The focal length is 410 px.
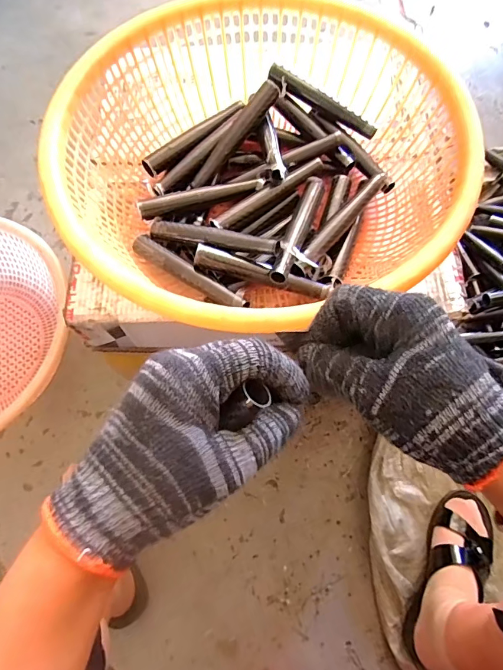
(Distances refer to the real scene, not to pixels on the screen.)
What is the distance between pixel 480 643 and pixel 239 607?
31.9 centimetres

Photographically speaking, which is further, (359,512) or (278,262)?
(359,512)

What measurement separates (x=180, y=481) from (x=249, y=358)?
0.210 feet

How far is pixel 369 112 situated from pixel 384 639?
713 millimetres

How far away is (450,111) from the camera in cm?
40.4

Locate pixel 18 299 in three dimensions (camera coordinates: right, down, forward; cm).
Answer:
(-44.6, -6.7, 78.8)

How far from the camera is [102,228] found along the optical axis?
425 millimetres

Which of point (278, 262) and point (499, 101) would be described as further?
point (499, 101)

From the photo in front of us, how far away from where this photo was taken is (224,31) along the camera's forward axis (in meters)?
0.483

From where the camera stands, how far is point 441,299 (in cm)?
46.3

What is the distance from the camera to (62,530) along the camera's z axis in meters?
0.175

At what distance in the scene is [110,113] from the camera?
461 millimetres

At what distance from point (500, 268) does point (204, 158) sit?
554mm

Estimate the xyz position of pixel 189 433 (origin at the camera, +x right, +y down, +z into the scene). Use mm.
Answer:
(-28, 44, 186)

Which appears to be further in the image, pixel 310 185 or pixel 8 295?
pixel 8 295

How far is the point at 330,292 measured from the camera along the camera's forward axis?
1.420ft

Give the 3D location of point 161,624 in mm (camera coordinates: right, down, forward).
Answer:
(-133, 427, 608)

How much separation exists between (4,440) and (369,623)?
64.4cm

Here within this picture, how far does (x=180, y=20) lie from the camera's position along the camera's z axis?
18.14 inches

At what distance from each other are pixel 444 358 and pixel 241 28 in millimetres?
477

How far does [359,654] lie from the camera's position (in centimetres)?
59.0

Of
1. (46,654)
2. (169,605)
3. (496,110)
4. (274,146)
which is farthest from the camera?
(496,110)

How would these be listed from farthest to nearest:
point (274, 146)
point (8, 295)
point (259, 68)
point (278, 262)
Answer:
point (8, 295) → point (259, 68) → point (274, 146) → point (278, 262)
